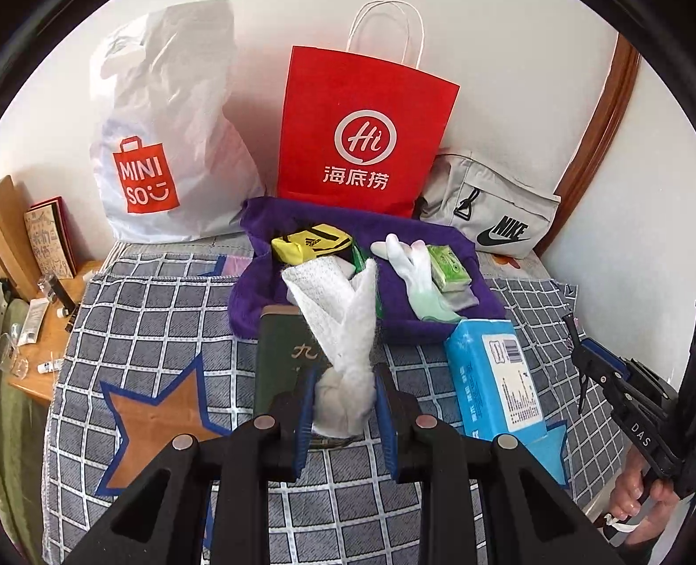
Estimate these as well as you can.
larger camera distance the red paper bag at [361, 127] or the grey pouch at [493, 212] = The grey pouch.
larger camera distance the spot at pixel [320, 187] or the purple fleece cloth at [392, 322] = The spot at pixel [320, 187].
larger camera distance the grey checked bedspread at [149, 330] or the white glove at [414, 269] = The white glove.
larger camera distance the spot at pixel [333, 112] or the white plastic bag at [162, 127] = The spot at pixel [333, 112].
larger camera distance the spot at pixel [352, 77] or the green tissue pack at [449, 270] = The green tissue pack at [449, 270].
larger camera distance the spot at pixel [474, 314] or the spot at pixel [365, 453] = The spot at pixel [474, 314].
